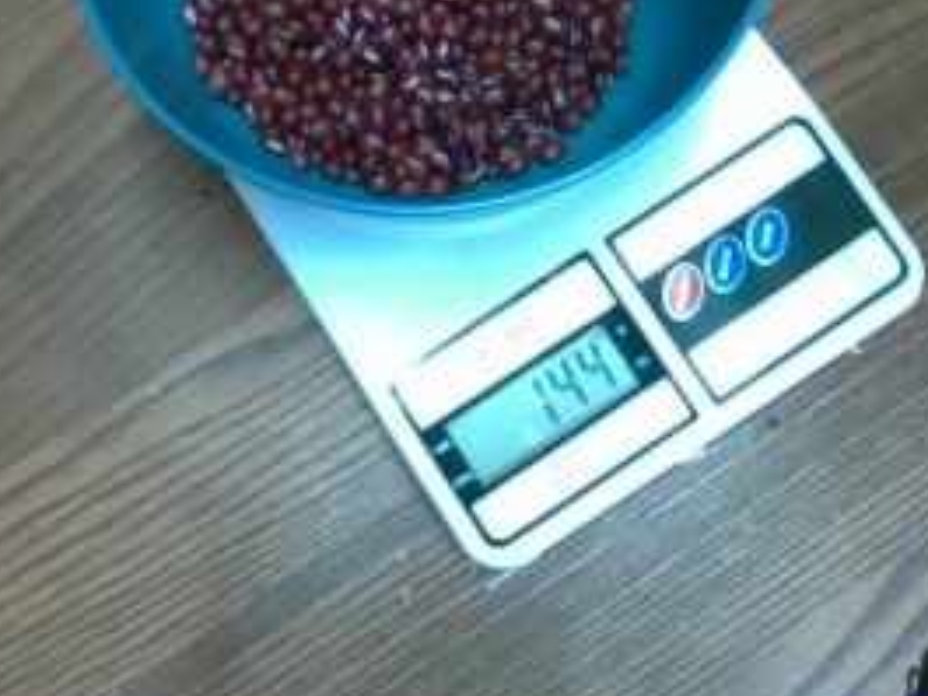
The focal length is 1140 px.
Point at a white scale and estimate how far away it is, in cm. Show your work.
Pixel: (569, 330)
Opposite edges: (362, 386), (811, 101)
Span in pixels = sqrt((811 - 362)**2 + (386 - 101)**2) = 532 px
Real span ~ 15.2 cm
Distance = focal length * real span / span in pixels = 1140 * 15.2 / 532 = 32.6 cm
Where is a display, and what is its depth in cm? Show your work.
Pixel: (537, 410)
Opposite edges: (462, 456), (621, 355)
Span in pixels = sqrt((621 - 462)**2 + (456 - 355)**2) = 188 px
Real span ~ 5.3 cm
Distance = focal length * real span / span in pixels = 1140 * 5.3 / 188 = 32.1 cm
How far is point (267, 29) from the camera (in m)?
0.30
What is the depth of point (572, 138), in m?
0.30
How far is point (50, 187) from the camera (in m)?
0.36
